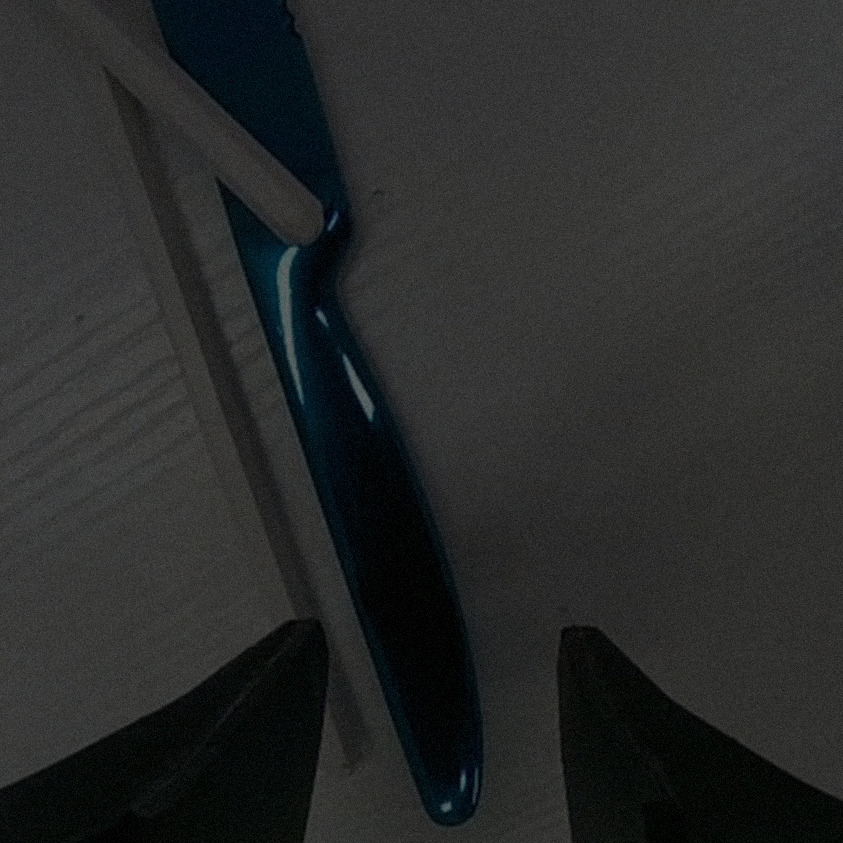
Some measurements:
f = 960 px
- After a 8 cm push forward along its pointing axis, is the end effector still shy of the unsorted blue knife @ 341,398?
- nope
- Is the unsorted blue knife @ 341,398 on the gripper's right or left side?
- That's left.
